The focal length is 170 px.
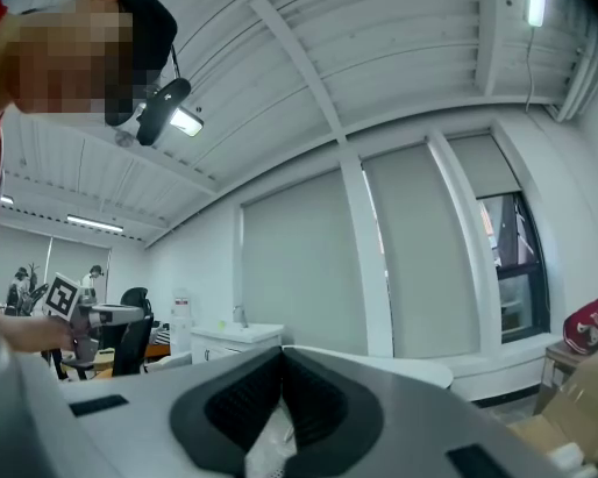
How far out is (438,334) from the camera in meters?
1.172

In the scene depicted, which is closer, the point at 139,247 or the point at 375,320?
the point at 375,320

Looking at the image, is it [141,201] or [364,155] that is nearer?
[364,155]

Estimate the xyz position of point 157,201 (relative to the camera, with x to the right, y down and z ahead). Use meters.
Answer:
(-2.579, -0.757, 2.664)

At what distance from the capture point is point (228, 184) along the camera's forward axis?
94.72 inches

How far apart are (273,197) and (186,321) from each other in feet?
7.535

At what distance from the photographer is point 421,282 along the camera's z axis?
4.499ft

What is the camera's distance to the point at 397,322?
136.1cm

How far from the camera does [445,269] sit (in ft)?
4.281

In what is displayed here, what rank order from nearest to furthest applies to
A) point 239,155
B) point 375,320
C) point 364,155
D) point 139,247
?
point 375,320, point 364,155, point 239,155, point 139,247

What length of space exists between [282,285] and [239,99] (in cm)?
204.7

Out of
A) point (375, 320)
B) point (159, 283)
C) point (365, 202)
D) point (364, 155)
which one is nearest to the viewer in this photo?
point (375, 320)

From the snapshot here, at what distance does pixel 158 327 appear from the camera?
2.495 meters

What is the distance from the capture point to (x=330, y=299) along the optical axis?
1.692 m

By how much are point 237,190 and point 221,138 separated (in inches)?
33.14

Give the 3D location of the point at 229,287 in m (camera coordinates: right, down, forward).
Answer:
(-0.922, 0.643, 2.159)

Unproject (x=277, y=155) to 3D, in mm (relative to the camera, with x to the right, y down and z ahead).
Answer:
(-251, -1032, 2064)

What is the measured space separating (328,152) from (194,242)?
258.7 centimetres

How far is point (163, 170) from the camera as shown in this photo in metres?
1.851

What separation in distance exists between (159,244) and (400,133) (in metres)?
5.162

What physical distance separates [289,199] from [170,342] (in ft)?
9.348

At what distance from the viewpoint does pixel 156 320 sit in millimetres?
3056

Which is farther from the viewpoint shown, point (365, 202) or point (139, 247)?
point (139, 247)
